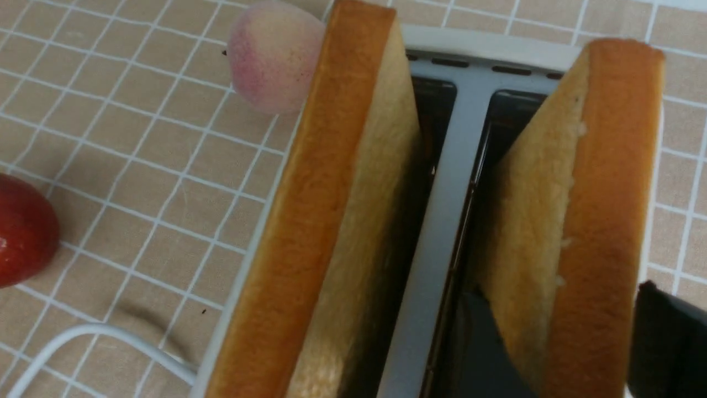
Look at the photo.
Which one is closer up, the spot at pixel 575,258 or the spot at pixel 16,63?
The spot at pixel 575,258
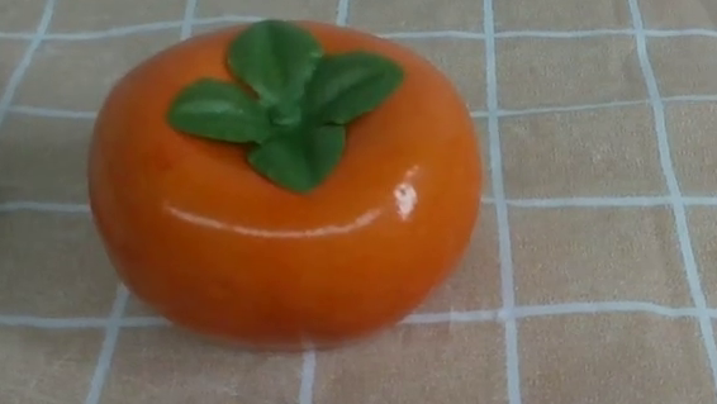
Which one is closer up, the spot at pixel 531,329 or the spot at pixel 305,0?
The spot at pixel 531,329
